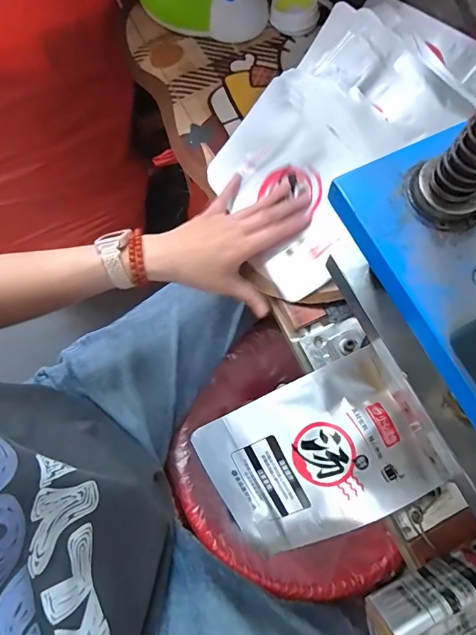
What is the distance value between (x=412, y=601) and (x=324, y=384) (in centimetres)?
16.7

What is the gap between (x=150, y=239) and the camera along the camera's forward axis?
378mm

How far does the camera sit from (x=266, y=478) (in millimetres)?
313

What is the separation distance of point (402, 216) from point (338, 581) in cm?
48.9

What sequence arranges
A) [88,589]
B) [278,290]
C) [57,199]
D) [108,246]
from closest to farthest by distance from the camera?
[88,589] < [108,246] < [278,290] < [57,199]

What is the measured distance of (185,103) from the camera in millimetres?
470

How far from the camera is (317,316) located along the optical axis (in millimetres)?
399

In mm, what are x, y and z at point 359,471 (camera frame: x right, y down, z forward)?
(93, 118, 297)

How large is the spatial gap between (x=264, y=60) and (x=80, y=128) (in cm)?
41.9

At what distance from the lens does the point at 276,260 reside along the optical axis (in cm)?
41.2

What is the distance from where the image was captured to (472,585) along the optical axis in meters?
0.28

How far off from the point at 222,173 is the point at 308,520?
351mm

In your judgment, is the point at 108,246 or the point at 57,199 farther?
the point at 57,199

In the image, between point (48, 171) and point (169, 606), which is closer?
point (169, 606)

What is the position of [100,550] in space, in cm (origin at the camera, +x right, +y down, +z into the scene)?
(-10.6, 18.0, 30.8)

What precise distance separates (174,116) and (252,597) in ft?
1.90

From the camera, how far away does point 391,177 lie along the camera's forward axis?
0.17m

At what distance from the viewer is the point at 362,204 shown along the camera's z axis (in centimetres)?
16.7

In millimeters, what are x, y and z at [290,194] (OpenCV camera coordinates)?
(56, -130, 409)

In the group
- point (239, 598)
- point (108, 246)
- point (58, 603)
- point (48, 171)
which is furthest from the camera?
point (48, 171)

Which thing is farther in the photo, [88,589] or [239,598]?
[239,598]

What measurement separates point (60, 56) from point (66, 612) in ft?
2.29

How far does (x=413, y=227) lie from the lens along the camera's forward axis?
165mm
